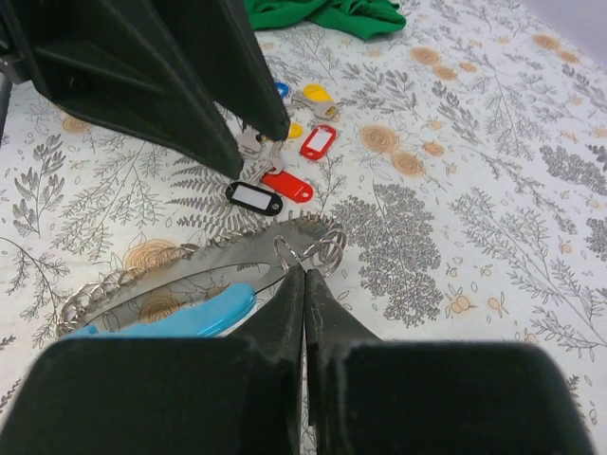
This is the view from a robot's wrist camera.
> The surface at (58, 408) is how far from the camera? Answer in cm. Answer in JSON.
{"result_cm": 3.1}
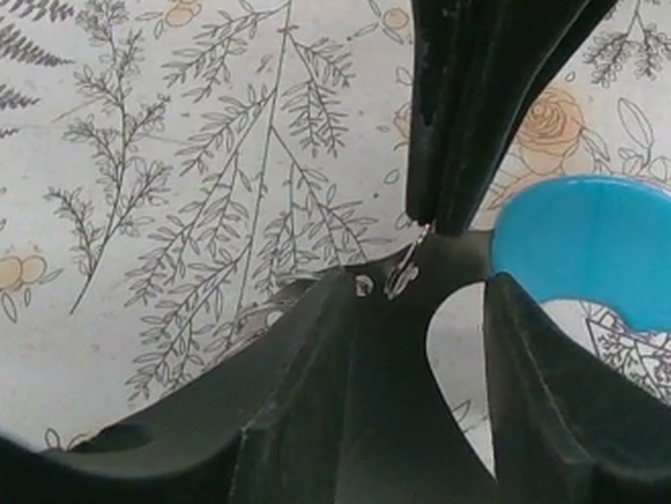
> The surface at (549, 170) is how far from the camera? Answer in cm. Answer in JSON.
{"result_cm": 24.4}
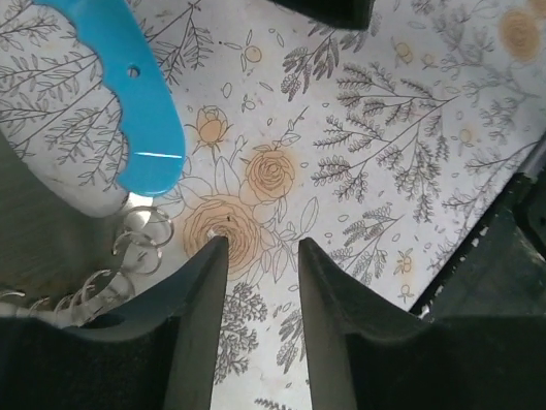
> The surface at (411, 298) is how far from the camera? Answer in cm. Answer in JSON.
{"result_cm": 23.5}
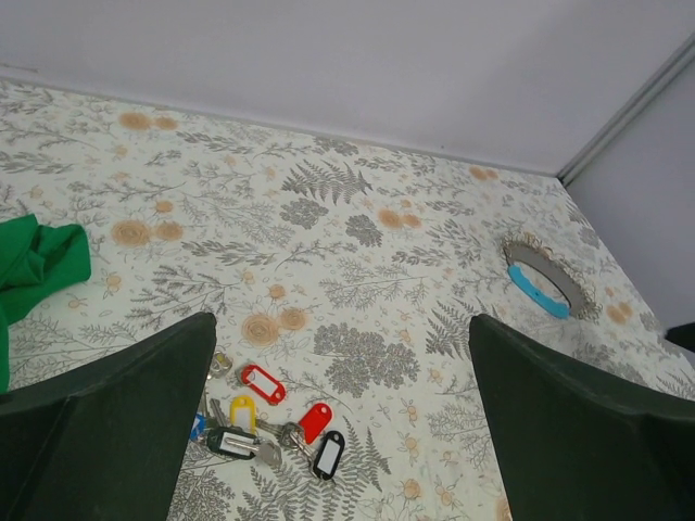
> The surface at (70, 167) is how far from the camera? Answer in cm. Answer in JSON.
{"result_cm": 49.0}
